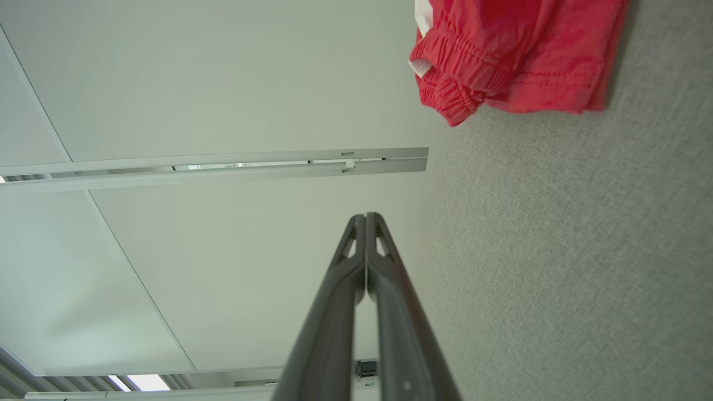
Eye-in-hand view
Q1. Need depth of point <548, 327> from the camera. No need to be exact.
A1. About 173 millimeters.

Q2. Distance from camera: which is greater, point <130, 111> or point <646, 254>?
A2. Point <130, 111>.

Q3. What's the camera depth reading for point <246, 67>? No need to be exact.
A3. About 645 millimeters.

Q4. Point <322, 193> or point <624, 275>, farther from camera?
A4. Point <322, 193>.

